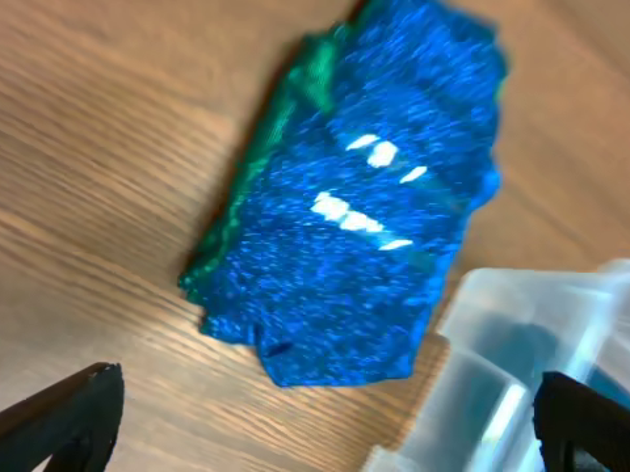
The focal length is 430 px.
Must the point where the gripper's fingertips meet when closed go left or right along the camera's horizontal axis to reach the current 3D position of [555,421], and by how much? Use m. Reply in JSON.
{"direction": "right", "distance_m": 0.047}

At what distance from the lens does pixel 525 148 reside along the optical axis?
363mm

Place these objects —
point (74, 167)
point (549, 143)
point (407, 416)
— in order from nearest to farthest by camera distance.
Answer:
1. point (74, 167)
2. point (407, 416)
3. point (549, 143)

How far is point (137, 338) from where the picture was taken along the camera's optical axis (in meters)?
0.278

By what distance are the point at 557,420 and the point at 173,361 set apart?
251 millimetres

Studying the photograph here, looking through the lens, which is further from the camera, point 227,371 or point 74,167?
point 227,371

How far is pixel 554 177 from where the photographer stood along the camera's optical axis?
14.77 inches

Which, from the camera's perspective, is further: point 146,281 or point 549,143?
point 549,143

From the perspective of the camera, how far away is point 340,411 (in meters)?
0.324

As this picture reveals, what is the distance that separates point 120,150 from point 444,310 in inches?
10.49

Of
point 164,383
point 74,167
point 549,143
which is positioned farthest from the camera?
point 549,143

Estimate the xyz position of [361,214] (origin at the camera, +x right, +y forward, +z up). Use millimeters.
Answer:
(30, 273, 14)

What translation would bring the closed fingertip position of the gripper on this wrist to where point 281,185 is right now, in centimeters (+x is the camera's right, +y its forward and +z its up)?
(-2.2, 16.9, 6.5)

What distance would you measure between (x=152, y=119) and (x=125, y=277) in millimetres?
101

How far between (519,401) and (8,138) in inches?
13.17

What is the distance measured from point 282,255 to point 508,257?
21.1 centimetres

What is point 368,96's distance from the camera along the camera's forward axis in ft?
0.887

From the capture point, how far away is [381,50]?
0.278 metres

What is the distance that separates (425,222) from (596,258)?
22.8 cm

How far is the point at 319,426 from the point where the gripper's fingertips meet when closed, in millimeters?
250

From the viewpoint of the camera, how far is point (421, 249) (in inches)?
11.29

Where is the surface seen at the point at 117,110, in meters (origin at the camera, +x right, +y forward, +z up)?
(-0.122, 0.266, 0.077)

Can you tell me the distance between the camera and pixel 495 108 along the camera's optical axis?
30.5cm

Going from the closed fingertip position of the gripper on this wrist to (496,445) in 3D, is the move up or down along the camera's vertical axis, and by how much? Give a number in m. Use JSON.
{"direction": "down", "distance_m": 0.087}

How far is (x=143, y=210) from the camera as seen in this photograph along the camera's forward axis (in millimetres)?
274

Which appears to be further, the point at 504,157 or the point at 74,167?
the point at 504,157

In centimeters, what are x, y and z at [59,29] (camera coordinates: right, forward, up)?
(-15.1, 25.4, 12.2)
